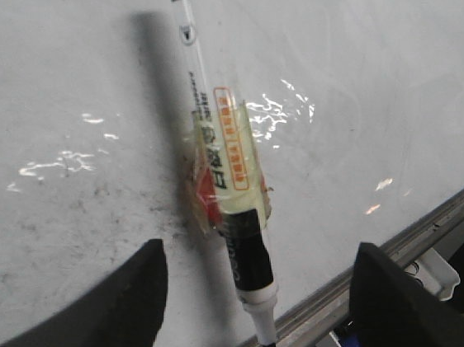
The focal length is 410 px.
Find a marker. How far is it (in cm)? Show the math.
Location: (230, 189)
Opposite edges: (196, 170), (257, 158)
Apparent size = sqrt((257 - 196)**2 + (170 - 158)**2) = 62 px
True size ~ 2.1 cm
Distance = focal length * true size / apparent size = 410 * 2.1 / 62 = 13.9 cm
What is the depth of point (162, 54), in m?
0.14
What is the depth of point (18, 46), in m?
0.11
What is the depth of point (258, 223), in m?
0.13
